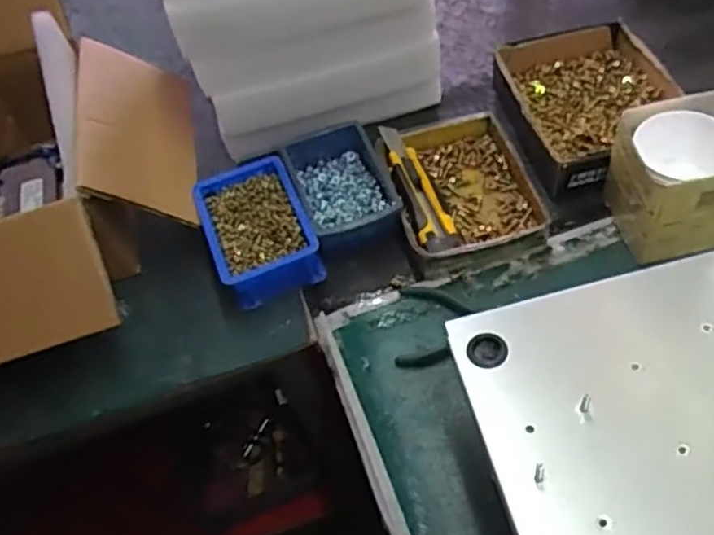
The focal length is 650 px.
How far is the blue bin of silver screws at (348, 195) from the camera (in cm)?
71.7
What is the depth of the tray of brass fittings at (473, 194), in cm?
69.7
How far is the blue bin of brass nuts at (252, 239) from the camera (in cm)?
68.8
